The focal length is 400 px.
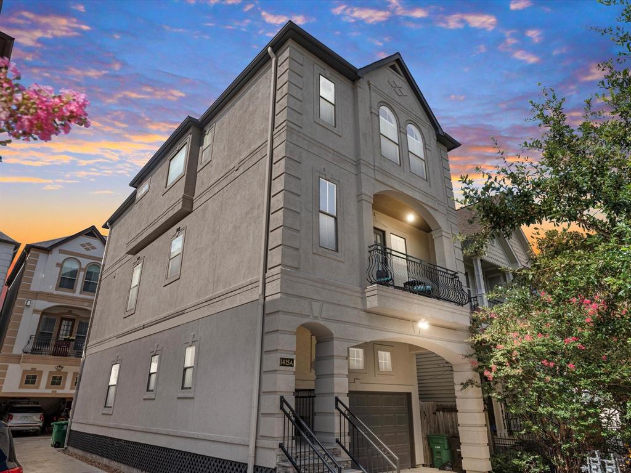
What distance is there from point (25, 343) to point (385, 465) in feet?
77.3

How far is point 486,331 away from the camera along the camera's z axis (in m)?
11.8

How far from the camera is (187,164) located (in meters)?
14.1

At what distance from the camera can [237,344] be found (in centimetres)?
910

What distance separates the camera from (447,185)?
1500 cm

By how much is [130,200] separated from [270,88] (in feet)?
37.2

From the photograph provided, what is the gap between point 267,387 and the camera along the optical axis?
7953 mm

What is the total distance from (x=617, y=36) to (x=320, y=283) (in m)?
8.57

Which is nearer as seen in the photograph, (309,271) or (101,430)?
(309,271)

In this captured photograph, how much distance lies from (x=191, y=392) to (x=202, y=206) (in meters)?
5.62

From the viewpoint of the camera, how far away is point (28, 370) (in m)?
24.1

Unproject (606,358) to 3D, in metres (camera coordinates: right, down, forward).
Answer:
(6.60, 2.76, 9.13)

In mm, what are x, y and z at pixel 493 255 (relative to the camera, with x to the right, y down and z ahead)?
(7888, 834, 17875)

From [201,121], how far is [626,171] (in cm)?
1254

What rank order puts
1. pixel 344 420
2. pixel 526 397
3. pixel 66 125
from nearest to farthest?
pixel 66 125 → pixel 344 420 → pixel 526 397

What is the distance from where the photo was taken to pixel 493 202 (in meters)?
10.6

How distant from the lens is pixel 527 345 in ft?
33.9

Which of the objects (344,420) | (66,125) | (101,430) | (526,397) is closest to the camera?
(66,125)

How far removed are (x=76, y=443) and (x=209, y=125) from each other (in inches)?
557

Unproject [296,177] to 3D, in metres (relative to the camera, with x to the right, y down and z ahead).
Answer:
(-0.47, -1.42, 9.72)

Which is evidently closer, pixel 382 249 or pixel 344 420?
pixel 344 420

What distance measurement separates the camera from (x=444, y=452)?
13.2m

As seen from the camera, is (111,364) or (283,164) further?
(111,364)
